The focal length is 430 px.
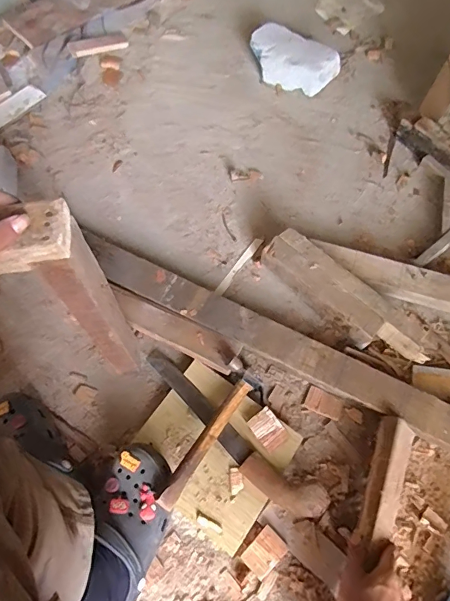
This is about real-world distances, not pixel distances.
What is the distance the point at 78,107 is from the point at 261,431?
84.5 centimetres

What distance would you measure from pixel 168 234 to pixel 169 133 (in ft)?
0.896

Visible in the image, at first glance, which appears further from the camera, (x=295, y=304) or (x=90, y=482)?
(x=295, y=304)

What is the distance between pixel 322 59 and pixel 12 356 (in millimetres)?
925

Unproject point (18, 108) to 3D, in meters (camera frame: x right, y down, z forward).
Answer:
(-0.474, -0.442, 0.995)

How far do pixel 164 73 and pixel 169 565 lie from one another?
105.7 centimetres

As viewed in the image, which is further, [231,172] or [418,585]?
[231,172]

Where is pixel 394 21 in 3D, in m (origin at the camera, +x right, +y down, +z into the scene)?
(0.446, -0.735, 1.141)

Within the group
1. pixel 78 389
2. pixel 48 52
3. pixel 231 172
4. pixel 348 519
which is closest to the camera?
pixel 348 519

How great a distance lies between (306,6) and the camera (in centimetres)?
119.1

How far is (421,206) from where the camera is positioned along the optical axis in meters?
0.918

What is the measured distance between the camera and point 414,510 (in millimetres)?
672

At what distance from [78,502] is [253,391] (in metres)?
0.319

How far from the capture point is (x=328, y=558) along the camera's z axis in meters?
0.643

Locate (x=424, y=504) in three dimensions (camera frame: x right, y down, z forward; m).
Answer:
(0.311, 0.318, 0.676)

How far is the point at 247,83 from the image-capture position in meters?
1.069

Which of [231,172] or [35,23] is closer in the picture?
[231,172]

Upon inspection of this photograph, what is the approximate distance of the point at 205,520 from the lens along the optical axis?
2.134 feet

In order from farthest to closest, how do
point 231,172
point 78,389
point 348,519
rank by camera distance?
point 231,172
point 78,389
point 348,519

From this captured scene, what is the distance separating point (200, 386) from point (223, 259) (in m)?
0.264

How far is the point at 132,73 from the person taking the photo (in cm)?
106.7

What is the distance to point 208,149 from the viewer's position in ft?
3.211

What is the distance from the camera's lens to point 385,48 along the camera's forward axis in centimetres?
110.5
